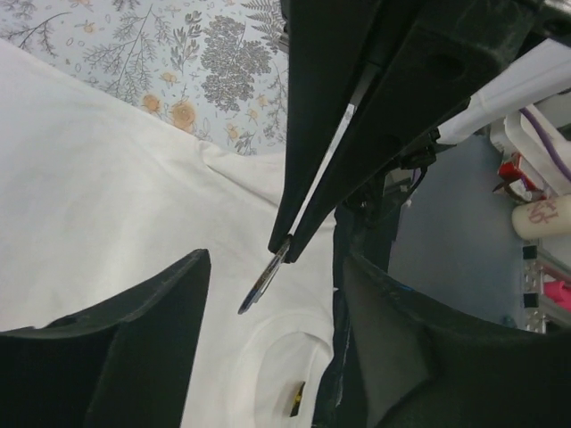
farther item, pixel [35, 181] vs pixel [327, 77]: Pixel [35, 181].
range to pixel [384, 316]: 10 centimeters.
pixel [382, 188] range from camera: 56 centimeters.
